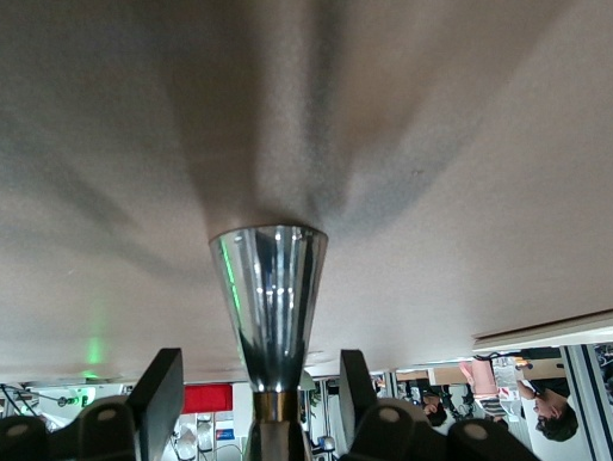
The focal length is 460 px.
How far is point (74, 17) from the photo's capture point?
0.060m

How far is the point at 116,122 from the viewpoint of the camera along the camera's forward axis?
84mm

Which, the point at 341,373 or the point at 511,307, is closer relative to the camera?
the point at 341,373

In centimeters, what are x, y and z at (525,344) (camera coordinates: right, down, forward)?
(25.8, 13.4, 55.8)

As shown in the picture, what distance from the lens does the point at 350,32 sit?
6.7 centimetres

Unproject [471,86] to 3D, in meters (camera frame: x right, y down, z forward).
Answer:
(0.029, -0.026, 0.083)

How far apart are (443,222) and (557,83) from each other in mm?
74

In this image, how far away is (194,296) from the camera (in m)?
0.239

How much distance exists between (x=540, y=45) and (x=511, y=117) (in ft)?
0.072

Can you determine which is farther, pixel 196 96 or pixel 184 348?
pixel 184 348

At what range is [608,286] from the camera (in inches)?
11.75

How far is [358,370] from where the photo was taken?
143 millimetres

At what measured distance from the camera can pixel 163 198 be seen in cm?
11.9

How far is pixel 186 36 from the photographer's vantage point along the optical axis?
2.58 inches

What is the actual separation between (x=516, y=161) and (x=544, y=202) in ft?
0.119

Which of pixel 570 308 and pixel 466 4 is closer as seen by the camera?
pixel 466 4

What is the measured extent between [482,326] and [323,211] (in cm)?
40.0

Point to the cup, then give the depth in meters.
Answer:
(268, 287), 0.143 meters
